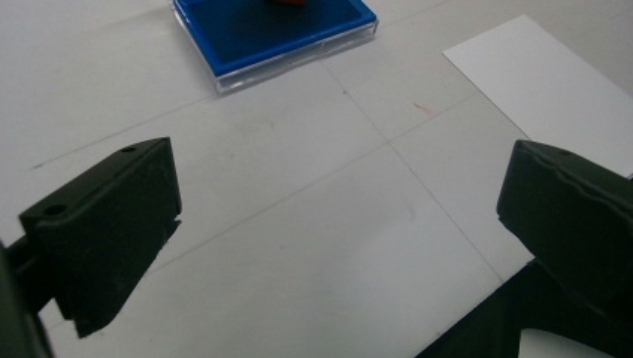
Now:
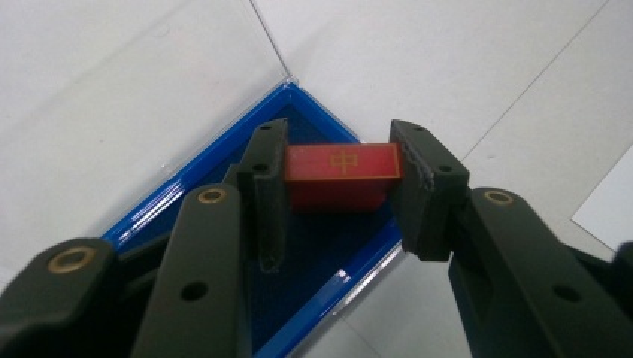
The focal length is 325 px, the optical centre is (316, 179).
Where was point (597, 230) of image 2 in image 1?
[452, 59]
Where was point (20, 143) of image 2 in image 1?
out of view
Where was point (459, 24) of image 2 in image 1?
out of view
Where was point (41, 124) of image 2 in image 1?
out of view
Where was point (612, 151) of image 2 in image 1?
[470, 35]
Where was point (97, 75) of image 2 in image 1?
out of view
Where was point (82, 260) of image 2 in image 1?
on the gripper
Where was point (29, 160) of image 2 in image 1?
out of view
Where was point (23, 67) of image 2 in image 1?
out of view
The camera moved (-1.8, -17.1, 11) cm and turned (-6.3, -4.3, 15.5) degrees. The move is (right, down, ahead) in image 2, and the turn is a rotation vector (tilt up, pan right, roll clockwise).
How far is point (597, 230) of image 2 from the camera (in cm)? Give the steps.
In image 1: (452, 59)
Lens distortion: small
Without the rotation = (452, 59) rotated by (6.3, 4.3, -15.5) degrees = (444, -27)
Disparity in y = -27 − 230 = -257 px
Pixels from centre = -27 − 179 = -206 px
Depth = (focal length × move down − pixels from centre × move ahead) / disparity = (325 × (-17.1) − (-206) × 11) / (-257) = (-5557.5 − (-2266)) / (-257) = -3291.5 / (-257) = 12.8 cm
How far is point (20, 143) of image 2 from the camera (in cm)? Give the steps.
In image 1: out of view, so can't triangulate
Depth by eye ≈ 16.8 cm
